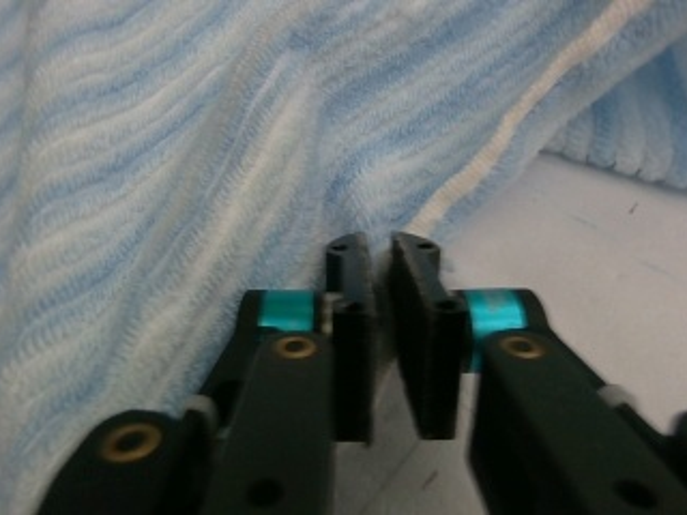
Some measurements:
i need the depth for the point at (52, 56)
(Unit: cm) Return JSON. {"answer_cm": 13.6}
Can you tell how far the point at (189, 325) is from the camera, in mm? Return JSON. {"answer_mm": 93}
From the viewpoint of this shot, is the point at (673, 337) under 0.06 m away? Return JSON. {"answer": false}
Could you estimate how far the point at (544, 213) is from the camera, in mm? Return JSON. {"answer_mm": 125}
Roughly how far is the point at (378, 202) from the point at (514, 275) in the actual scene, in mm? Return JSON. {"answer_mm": 39}
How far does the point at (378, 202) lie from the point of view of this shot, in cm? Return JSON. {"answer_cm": 10.9}
